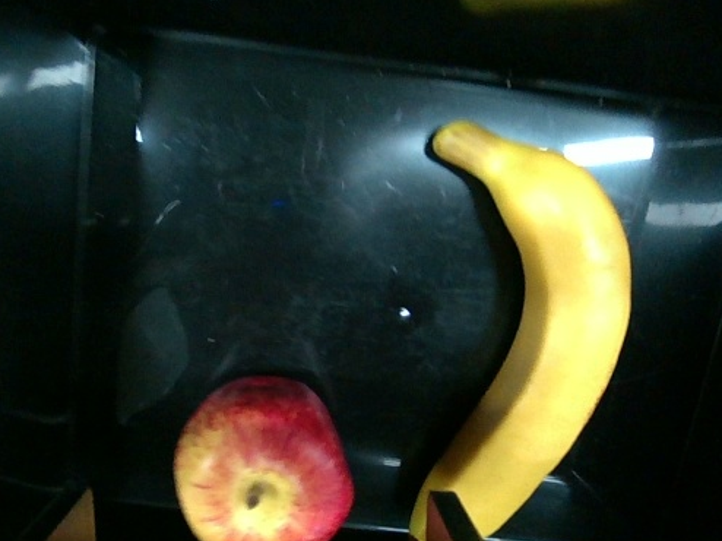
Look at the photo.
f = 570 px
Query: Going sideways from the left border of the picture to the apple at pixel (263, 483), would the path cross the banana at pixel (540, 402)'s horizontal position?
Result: no
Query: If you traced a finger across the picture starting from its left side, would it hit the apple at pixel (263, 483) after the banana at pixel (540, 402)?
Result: no
